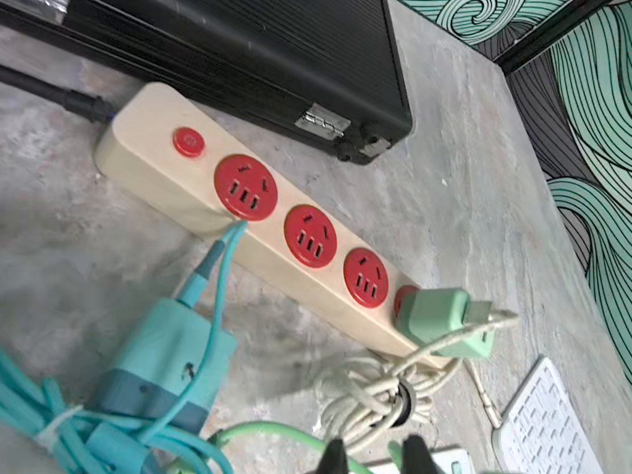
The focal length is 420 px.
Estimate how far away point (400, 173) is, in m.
0.390
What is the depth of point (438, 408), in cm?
30.4
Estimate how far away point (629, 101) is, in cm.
66.7
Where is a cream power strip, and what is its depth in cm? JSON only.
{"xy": [167, 152], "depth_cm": 20.2}
